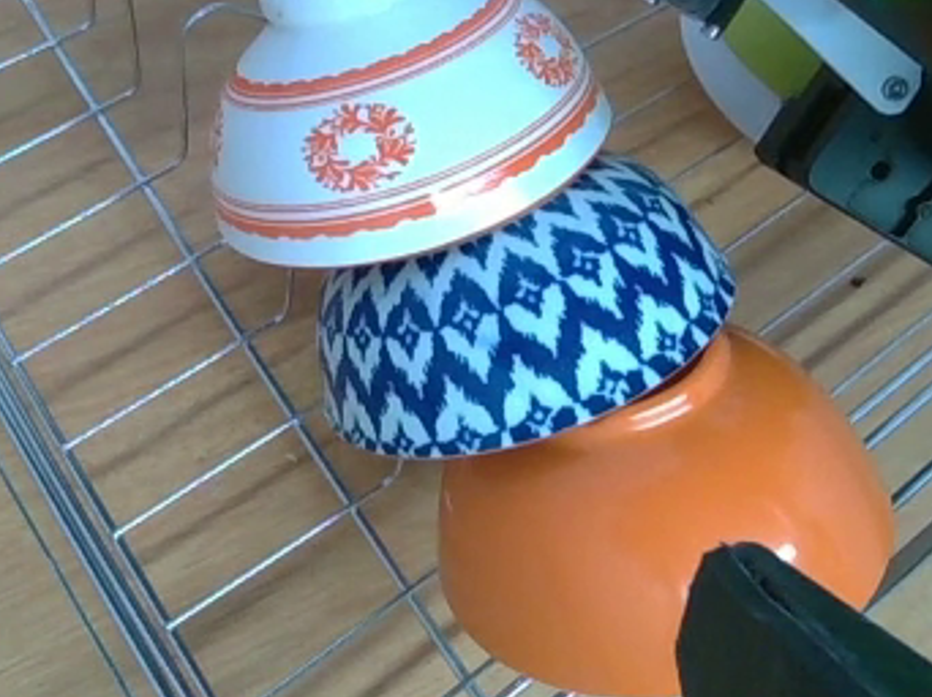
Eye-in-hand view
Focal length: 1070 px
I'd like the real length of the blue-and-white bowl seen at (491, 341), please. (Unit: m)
0.103 meters
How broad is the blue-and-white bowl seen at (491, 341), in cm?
4.6 centimeters
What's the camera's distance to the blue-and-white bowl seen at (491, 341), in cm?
23.8 centimeters
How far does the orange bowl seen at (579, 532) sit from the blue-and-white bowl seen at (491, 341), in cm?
4.5 centimeters
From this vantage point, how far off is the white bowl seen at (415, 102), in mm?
239 millimeters
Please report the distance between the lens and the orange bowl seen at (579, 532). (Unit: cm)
23.0 centimeters
